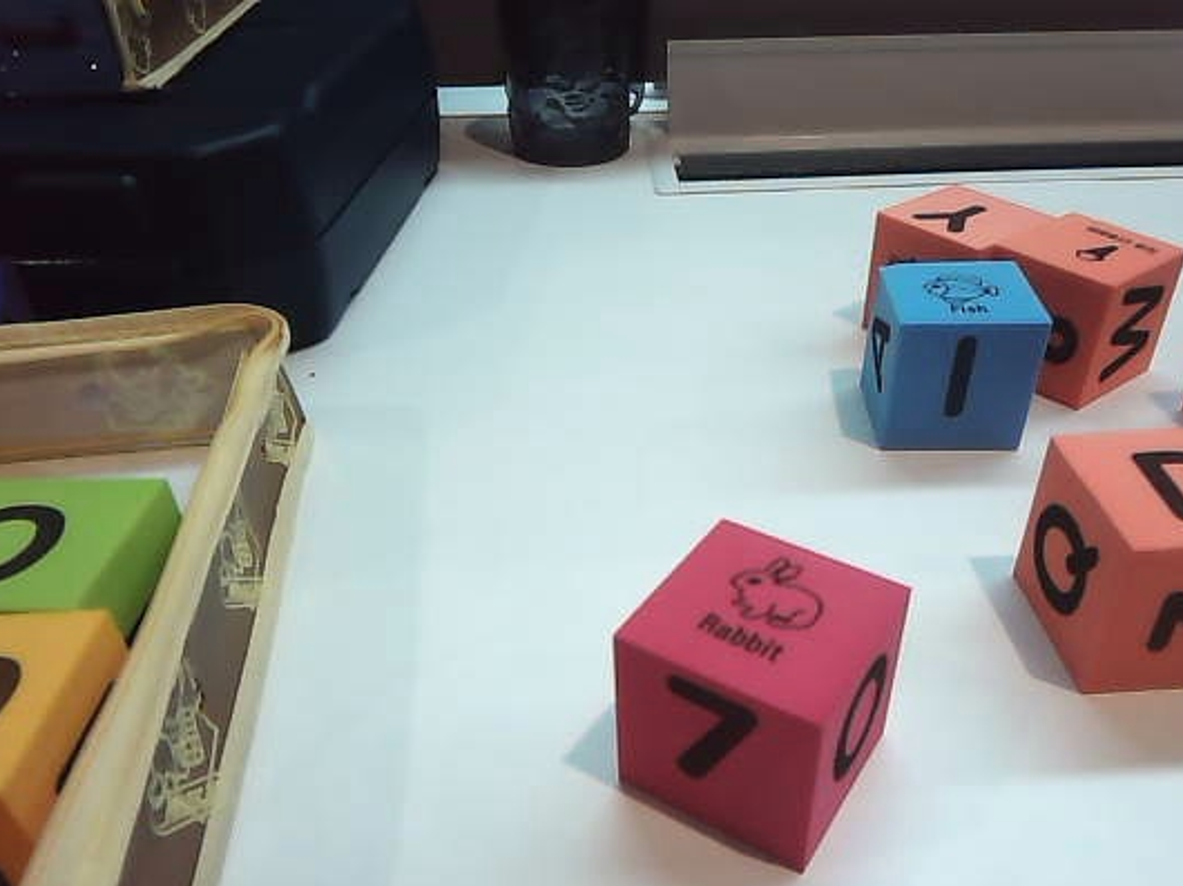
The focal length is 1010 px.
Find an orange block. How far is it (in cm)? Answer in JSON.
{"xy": [1161, 561], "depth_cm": 24.6}
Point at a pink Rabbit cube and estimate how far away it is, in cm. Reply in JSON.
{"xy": [764, 690], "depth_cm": 20.9}
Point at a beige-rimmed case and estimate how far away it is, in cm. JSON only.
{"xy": [148, 739], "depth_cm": 20.4}
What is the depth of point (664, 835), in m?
0.240
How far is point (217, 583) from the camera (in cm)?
26.5
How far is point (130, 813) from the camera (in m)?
0.192
